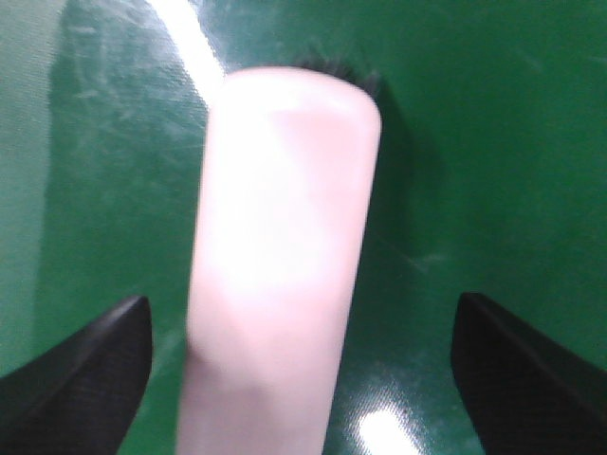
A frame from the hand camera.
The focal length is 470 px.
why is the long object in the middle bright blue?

it isn't blue, it's a pale pinkish white.

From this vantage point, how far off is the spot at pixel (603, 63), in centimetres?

14.4 cm.

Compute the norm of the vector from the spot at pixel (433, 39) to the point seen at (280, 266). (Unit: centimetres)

9.0 cm.

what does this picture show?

a blurry close-up of a long, pale pinkish-white object with a rounded end on a shiny dark green surface, with dark gripper fingers at the bottom corners.

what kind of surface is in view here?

it's a shiny dark green surface with some bright reflections.

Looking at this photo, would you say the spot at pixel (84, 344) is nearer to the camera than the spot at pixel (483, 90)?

Yes.

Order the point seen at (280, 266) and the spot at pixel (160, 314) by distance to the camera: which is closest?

The point seen at (280, 266).

